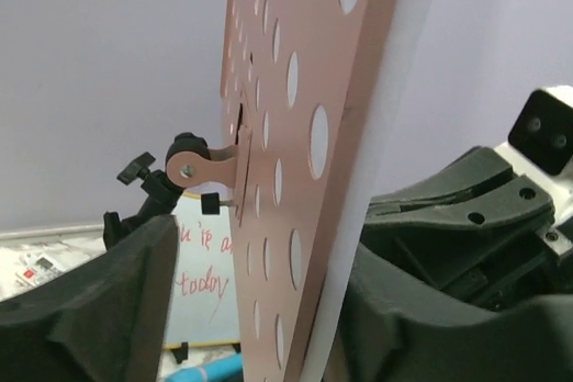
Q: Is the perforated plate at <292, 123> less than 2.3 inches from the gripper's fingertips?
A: Yes
